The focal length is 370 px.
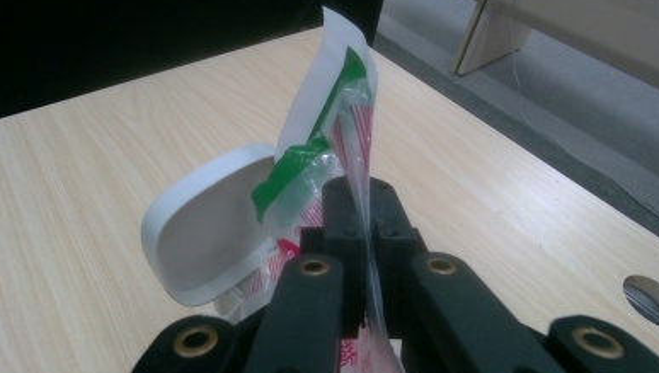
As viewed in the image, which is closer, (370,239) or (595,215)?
(370,239)

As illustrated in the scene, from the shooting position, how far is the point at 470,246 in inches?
13.88

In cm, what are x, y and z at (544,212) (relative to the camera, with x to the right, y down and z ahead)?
(22.4, 2.7, 39.2)

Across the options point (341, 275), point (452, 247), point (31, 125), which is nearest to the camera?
point (341, 275)

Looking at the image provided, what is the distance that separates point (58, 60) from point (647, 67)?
1.733 meters

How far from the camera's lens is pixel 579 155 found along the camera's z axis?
60.98 inches

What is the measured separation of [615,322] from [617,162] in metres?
1.567

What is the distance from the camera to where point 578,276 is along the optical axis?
1.131 ft

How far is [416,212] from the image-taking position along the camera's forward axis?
0.372 metres

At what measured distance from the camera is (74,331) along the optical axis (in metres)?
0.262

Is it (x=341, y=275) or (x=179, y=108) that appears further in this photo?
(x=179, y=108)

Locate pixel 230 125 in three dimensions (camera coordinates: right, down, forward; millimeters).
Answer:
(-114, -71, 423)

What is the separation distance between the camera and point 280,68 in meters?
0.510

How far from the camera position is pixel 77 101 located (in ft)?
1.376

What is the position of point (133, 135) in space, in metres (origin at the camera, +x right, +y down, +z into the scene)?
(-0.213, -0.056, 0.395)

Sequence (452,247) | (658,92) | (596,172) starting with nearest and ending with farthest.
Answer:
(452,247)
(596,172)
(658,92)

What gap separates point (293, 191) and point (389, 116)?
35.1 cm

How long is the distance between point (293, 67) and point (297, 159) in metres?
0.411

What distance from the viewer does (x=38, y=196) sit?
332 mm

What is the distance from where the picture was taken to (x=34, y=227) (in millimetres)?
312

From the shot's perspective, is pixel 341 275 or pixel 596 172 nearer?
pixel 341 275

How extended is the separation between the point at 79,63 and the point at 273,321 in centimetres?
73.8

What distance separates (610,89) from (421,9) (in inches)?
44.13
